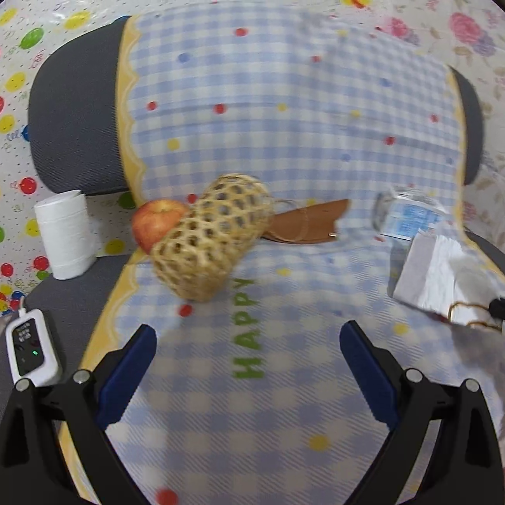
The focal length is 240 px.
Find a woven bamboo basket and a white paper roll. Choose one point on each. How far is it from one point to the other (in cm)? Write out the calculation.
Woven bamboo basket: pixel (211, 237), depth ≈ 20.6 cm
White paper roll: pixel (64, 235), depth ≈ 22.8 cm
Offset across the image ≈ 19.2 cm
Depth offset = 22.8 - 20.6 = 2.2 cm
Straight-line distance = √(offset across the image² + depth offset²) = √(19.2² + 2.2²) = 19.3 cm
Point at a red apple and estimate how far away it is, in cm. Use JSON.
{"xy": [155, 227], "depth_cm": 25.6}
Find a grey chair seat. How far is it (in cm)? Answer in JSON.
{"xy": [66, 307], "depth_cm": 21.6}
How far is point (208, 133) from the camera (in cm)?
24.8
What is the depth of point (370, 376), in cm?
7.6
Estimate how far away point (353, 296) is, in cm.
22.1
